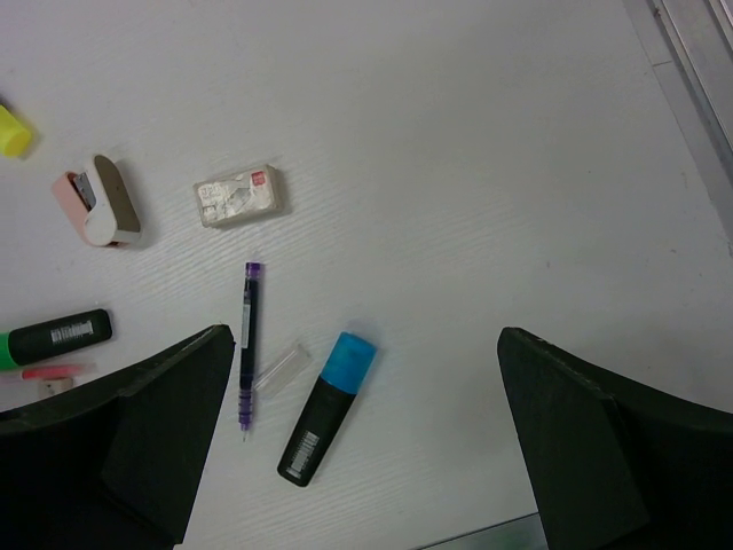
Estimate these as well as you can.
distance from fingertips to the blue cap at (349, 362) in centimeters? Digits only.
14.0
